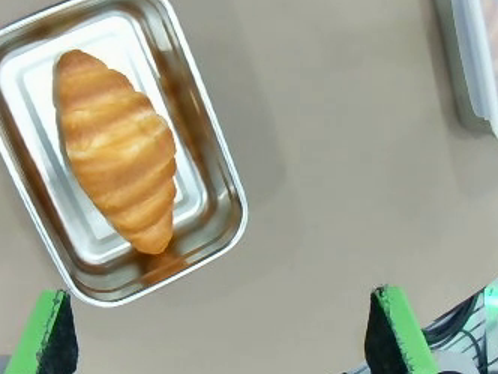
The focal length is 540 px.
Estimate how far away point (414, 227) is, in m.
0.47
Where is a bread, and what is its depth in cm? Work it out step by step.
Location: (119, 143)
Endpoints: (57, 66), (172, 219)
Size in the image = √((172 - 57)² + (219 - 66)²) = 191 px
True size ≈ 12.6 cm
Depth = focal length · true size / size in the image = 540 · 12.6 / 191 = 35.6 cm
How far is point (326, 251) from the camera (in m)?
0.45
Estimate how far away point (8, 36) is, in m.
0.31
